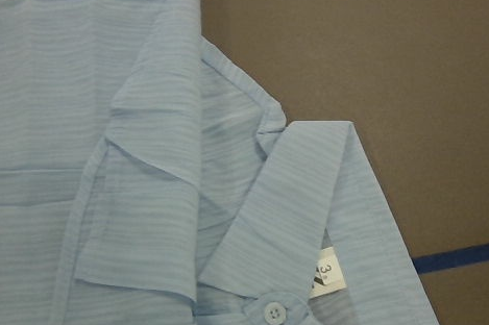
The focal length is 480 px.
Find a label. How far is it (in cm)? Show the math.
Pixel: (327, 281)
Endpoints: (318, 260), (328, 293)
Size in the image = sqrt((328 - 318)^2 + (293 - 260)^2) = 34 px
Real size: about 1.9 cm
Distance from the camera = focal length * real size / size in the image = 480 * 1.9 / 34 = 26.8 cm
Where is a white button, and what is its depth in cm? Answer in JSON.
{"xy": [274, 310], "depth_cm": 26.3}
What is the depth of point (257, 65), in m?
0.337
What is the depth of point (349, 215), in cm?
28.7
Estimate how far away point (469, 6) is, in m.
0.348
